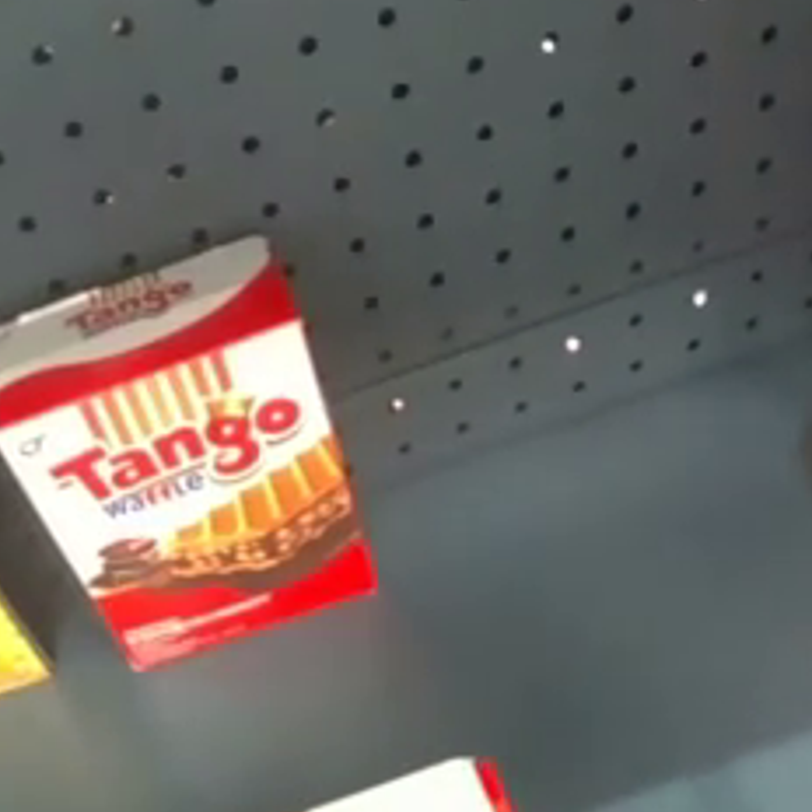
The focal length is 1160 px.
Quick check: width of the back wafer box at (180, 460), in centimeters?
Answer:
About 9.7 cm across.
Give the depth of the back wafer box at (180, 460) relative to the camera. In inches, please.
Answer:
Its depth is about 14.4 in.
